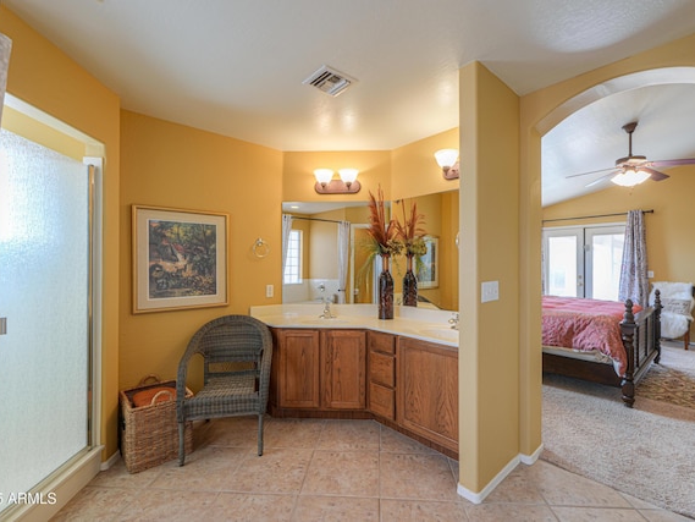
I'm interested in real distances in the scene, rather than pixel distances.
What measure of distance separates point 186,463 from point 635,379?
4.03 m

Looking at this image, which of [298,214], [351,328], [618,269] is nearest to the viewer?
[351,328]

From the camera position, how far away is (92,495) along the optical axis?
192 centimetres

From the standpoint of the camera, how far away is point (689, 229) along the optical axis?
505 cm

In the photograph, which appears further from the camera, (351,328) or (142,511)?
(351,328)

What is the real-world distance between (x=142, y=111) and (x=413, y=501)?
3.25 m

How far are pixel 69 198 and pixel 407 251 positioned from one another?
8.08 feet

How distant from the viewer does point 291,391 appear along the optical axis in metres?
2.75

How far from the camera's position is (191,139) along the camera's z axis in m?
2.76

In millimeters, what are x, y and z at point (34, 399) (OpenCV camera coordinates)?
(-1703, 755, 1821)

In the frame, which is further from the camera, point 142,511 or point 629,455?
point 629,455

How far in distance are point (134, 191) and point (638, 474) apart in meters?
4.00

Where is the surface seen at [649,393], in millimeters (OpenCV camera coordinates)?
(3135, 1369, 3180)

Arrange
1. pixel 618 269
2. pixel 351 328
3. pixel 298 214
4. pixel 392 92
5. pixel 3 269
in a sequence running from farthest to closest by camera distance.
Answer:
pixel 618 269 → pixel 298 214 → pixel 351 328 → pixel 392 92 → pixel 3 269

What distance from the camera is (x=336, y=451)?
231cm

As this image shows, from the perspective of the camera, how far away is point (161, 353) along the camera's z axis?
2.60m

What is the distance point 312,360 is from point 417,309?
3.41ft

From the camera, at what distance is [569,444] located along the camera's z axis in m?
2.34

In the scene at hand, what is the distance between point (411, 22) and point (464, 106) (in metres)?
0.56

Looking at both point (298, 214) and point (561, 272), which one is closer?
point (298, 214)

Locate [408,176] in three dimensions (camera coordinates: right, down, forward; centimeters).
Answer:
(59, -81, 304)

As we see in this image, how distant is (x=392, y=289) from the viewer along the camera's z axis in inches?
118

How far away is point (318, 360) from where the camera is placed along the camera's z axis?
2725 millimetres
